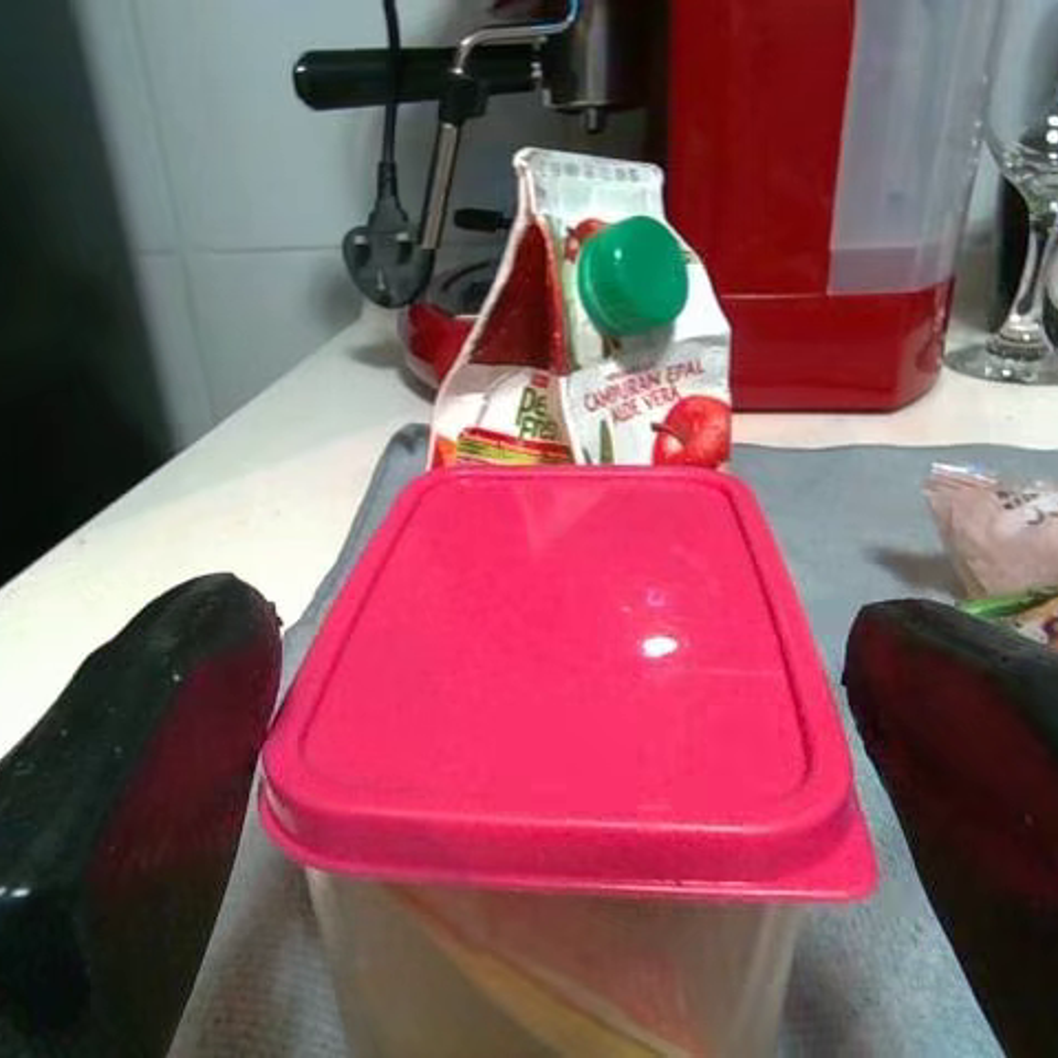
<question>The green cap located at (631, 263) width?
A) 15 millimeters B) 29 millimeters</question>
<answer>B)</answer>
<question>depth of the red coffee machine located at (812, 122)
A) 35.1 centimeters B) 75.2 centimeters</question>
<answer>A)</answer>
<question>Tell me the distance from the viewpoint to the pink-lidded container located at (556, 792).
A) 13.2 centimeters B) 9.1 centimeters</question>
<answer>B)</answer>
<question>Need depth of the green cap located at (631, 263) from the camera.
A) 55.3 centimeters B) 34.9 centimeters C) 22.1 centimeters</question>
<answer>C)</answer>
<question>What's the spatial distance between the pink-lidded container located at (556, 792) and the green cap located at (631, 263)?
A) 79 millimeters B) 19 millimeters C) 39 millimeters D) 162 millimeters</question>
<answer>D)</answer>
